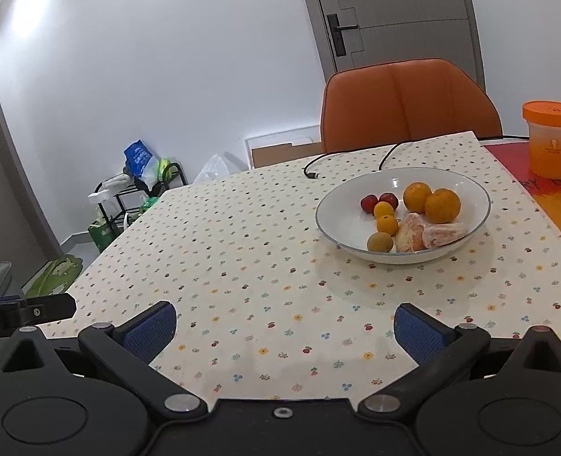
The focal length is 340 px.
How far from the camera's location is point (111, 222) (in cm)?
226.8

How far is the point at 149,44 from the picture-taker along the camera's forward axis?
69.11 inches

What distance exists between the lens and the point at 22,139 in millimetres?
2185

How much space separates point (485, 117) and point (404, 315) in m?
0.821

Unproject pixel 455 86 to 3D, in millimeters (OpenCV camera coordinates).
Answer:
(448, -362, 737)

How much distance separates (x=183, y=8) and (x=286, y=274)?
1896 mm

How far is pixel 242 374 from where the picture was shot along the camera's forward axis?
0.271 meters

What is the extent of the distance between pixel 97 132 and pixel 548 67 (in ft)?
8.565

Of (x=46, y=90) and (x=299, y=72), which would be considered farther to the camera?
(x=46, y=90)

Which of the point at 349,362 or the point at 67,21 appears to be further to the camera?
the point at 67,21

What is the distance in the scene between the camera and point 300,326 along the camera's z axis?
30.5cm

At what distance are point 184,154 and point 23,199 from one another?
1.536 m

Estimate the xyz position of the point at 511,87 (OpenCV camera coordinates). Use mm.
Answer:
(1071, -648, 1220)

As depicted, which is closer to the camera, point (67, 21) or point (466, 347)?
point (466, 347)

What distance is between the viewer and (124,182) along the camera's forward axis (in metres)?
2.082

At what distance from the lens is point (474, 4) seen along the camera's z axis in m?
1.283

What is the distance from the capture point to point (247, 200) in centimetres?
60.2

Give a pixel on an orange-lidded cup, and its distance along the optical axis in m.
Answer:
[550, 141], 0.377 m
